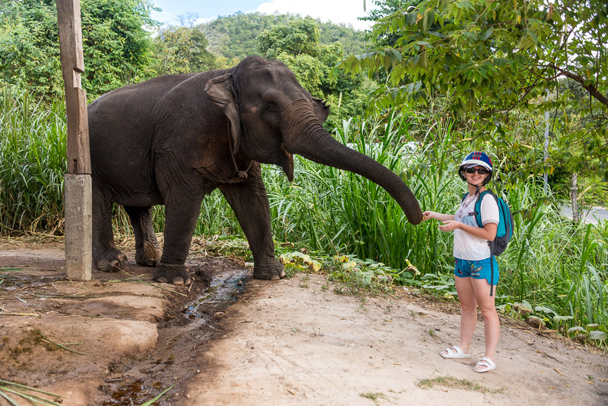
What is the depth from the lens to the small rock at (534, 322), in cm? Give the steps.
Edges: (525, 319), (545, 326)
True span parallel to the image plane ≈ 17.5 cm
Span in the image = √((545 − 525)² + (326 − 319)²) = 21 px
Focal length ≈ 500 px
Depth = focal length × true span / span in the image = 500 × 17.5 / 21 = 416.7 cm
